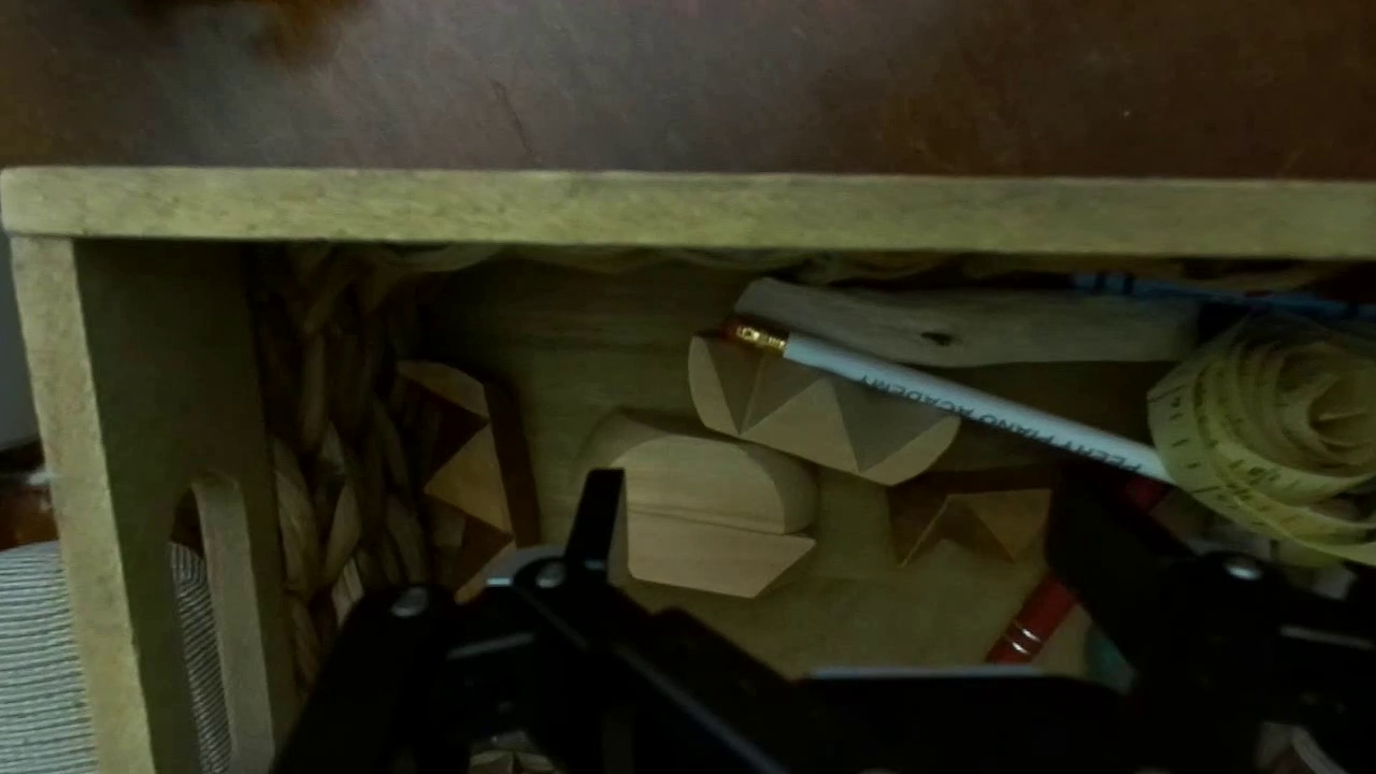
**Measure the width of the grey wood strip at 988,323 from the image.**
20 mm

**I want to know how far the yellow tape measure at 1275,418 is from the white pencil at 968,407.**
65 mm

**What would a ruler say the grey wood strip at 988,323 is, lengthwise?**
110 mm

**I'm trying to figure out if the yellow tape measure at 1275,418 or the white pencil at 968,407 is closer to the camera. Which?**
the yellow tape measure

